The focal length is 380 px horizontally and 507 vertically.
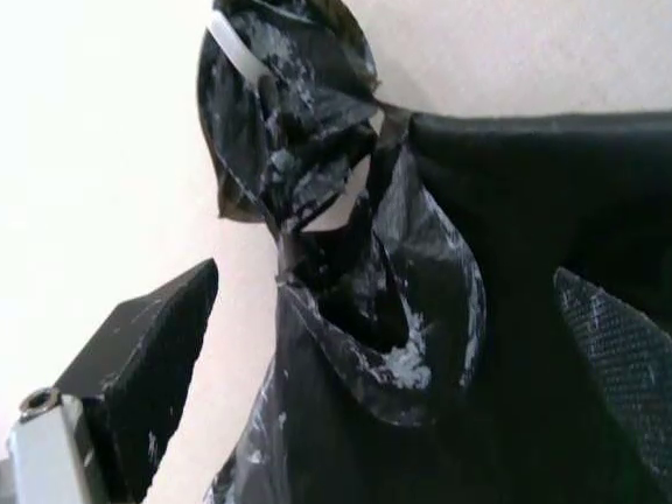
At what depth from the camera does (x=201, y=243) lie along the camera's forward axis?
201 millimetres

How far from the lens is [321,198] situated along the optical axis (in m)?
0.133

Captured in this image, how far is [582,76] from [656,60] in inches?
0.75

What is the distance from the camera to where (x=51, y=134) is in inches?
8.89

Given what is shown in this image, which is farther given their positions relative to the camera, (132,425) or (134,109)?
(134,109)

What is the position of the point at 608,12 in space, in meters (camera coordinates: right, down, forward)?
(0.084, -0.055, 0.115)

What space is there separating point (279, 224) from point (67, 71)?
163 mm

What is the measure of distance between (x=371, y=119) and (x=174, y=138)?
114 mm

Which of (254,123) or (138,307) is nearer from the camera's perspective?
(138,307)

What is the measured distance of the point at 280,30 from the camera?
0.126m

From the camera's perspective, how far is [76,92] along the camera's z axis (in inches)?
8.31

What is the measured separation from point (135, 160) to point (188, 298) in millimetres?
136

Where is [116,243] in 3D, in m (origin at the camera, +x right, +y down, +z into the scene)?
(-0.132, -0.004, 0.225)

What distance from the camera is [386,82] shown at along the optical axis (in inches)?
5.76

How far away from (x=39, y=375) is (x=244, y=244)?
22.4 cm

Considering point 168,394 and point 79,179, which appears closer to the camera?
point 168,394

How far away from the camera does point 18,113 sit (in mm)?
233

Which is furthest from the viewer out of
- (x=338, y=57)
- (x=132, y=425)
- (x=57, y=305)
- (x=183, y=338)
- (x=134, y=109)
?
(x=57, y=305)

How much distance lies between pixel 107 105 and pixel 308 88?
0.139m

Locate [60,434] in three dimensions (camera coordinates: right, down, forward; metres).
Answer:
(-0.047, 0.023, 0.064)

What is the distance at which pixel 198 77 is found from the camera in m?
0.138

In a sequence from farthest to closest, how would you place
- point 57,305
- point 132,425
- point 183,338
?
point 57,305
point 183,338
point 132,425

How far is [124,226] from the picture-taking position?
220mm
